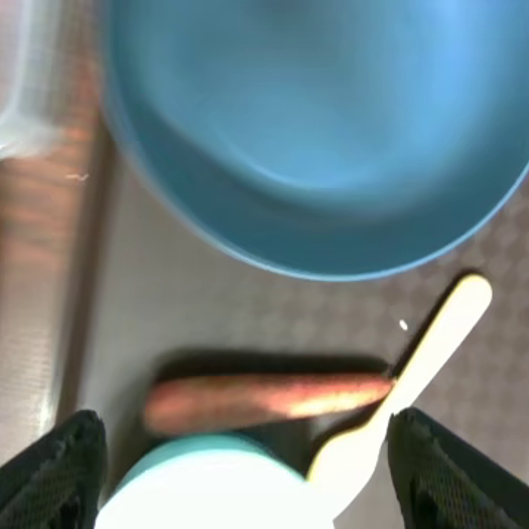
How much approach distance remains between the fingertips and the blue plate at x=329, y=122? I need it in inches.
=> Approx. 7.3 in.
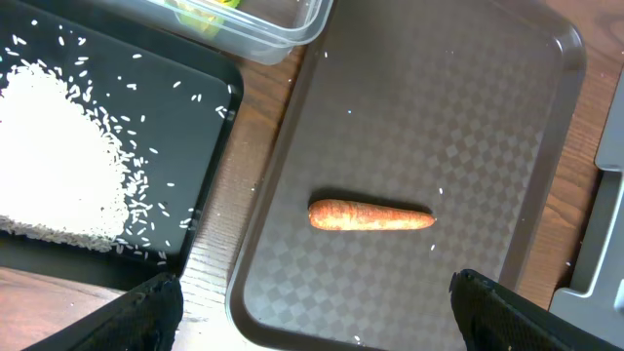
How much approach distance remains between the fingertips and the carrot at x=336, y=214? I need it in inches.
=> Approx. 6.6 in.
